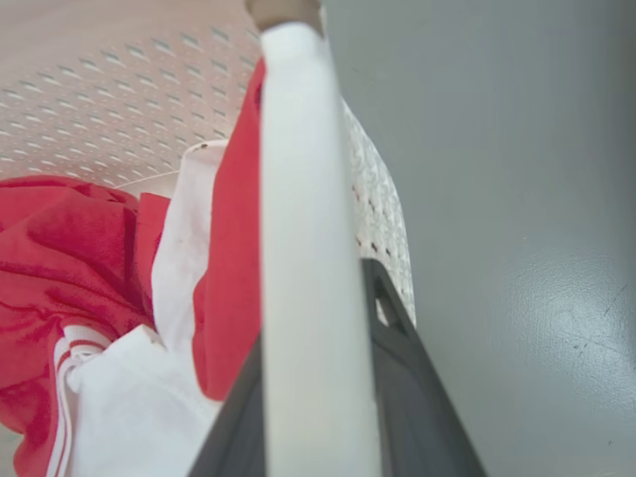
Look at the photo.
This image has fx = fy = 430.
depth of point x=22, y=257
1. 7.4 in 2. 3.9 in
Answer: 1
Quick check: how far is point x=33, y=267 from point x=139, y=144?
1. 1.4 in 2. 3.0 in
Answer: 2
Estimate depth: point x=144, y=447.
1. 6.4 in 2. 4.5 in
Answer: 1
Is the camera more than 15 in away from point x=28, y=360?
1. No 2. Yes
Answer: 1
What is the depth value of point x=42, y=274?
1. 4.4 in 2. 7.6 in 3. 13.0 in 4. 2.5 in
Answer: 2
